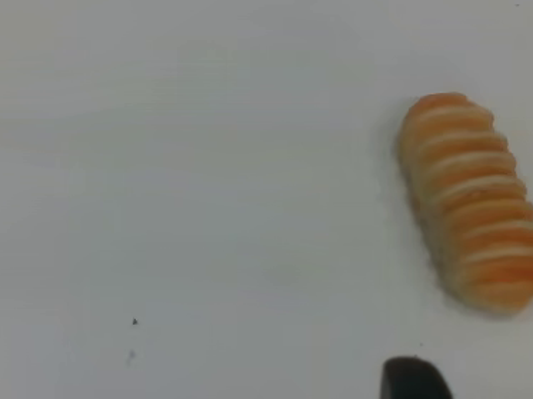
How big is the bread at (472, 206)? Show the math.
Physical span ≈ 14.4 cm
Opposite edges: (428, 96), (515, 311)
Span in pixels = sqrt((515 - 428)^2 + (311 - 96)^2) = 232 px
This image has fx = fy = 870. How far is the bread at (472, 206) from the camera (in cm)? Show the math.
Distance = focal length * physical span / span in pixels = 870 * 14.4 / 232 = 54.0 cm
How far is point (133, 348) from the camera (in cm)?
50.6
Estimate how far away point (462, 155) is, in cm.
51.9
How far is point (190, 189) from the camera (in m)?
0.557
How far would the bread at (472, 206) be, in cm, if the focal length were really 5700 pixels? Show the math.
Distance = focal length * physical span / span in pixels = 5700 * 14.4 / 232 = 353.8 cm
